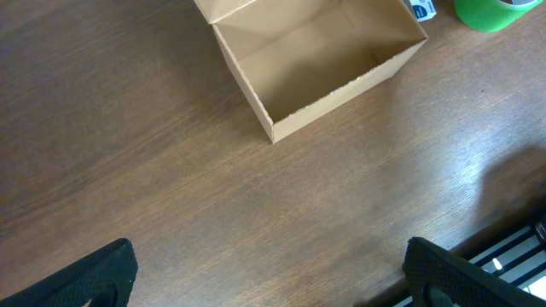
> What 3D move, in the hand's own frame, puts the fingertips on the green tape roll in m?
Right: 0.286 m, up: 0.077 m, forward: 0.339 m.
